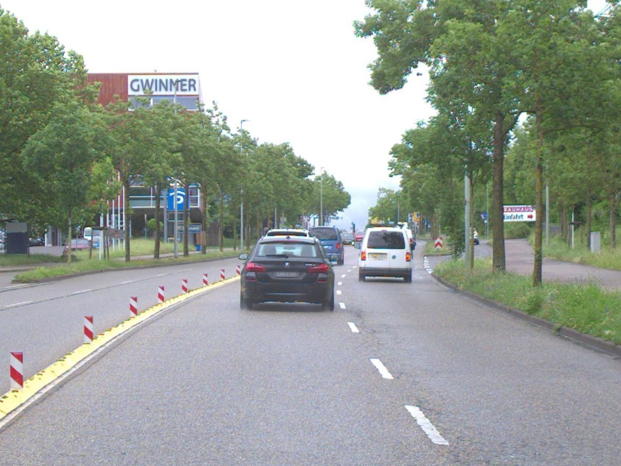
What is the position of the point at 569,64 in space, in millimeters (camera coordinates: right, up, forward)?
(5495, 3568, 38925)

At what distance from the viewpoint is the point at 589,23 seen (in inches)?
1630

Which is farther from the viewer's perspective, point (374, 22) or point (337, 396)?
point (374, 22)

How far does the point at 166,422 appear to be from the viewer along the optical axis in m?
14.6

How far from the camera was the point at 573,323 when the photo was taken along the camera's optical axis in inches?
1192

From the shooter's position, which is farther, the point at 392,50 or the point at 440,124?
the point at 440,124

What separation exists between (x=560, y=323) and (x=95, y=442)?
61.9 ft

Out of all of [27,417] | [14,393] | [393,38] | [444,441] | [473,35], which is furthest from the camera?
[393,38]

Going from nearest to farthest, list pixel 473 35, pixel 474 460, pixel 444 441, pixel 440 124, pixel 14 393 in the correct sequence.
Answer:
pixel 474 460 → pixel 444 441 → pixel 14 393 → pixel 473 35 → pixel 440 124

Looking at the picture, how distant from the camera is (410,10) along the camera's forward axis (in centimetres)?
4876

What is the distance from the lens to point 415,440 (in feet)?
44.7

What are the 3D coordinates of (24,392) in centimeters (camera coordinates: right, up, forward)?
(-255, -142, 1620)

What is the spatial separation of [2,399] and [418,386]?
4.40 m

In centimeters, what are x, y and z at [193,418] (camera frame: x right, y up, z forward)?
(-98, -154, 1512)

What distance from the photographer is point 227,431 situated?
45.9ft

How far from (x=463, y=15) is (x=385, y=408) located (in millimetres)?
30956

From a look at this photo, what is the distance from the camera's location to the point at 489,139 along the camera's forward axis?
58.1 metres

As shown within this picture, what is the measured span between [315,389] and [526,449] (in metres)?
4.93

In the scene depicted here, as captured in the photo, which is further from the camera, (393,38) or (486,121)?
(486,121)

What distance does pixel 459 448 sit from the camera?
13213mm

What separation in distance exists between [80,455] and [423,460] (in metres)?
2.35

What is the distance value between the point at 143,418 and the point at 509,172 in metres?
35.4

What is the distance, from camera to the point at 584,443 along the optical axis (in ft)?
45.1
